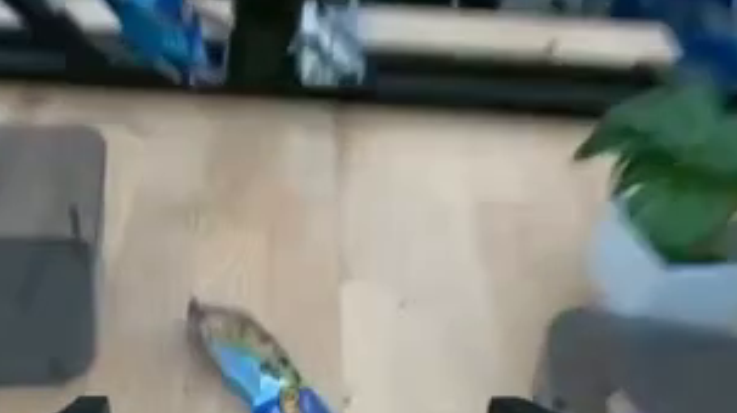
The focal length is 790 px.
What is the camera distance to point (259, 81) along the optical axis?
64.0 centimetres

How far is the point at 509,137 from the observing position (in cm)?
64.6

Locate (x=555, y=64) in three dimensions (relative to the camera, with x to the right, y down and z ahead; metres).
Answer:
(0.152, -0.117, 0.712)

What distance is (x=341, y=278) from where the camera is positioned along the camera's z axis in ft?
1.62

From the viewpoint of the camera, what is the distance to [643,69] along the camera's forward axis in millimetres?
724

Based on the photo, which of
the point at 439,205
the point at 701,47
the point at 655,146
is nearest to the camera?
the point at 655,146

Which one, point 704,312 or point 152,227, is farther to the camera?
point 152,227

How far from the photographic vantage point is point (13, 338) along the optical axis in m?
0.36

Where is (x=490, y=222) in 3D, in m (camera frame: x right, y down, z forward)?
(0.080, 0.012, 0.560)

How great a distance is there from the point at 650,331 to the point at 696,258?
0.284 ft

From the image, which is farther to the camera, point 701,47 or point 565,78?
point 701,47

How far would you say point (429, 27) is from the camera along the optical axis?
0.76 metres

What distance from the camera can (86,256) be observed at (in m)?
0.38

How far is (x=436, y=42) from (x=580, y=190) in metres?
0.21

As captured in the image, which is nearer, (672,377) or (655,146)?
(672,377)

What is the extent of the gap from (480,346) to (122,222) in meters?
0.24

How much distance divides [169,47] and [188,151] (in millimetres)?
265

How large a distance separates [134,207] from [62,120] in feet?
0.41

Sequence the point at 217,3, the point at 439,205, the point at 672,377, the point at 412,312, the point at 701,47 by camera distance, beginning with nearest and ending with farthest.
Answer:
the point at 672,377
the point at 412,312
the point at 439,205
the point at 217,3
the point at 701,47

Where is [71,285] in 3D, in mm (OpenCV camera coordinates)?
(-148, 39, 371)

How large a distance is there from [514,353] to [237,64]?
12.63 inches

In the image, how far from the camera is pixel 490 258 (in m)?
0.53

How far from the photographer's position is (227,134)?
60.0cm
